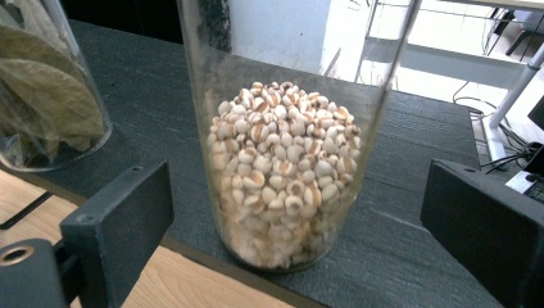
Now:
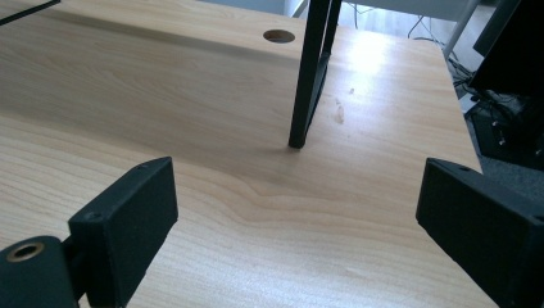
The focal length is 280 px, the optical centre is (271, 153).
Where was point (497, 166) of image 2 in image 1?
out of view
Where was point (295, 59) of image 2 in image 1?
hidden
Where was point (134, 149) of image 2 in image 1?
out of view
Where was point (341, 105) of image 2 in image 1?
out of view
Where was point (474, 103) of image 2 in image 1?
[530, 183]
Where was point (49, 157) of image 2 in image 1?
out of view
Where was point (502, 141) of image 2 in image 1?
out of view
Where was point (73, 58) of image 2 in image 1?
hidden
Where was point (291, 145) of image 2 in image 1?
out of view
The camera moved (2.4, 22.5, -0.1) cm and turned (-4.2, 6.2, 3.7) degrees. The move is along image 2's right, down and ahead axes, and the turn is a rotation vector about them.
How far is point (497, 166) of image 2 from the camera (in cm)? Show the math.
In image 1: out of view, so can't triangulate
Estimated depth ≈ 116.8 cm
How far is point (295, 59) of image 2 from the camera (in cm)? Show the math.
In image 1: hidden, so can't triangulate
Estimated depth ≈ 38.2 cm
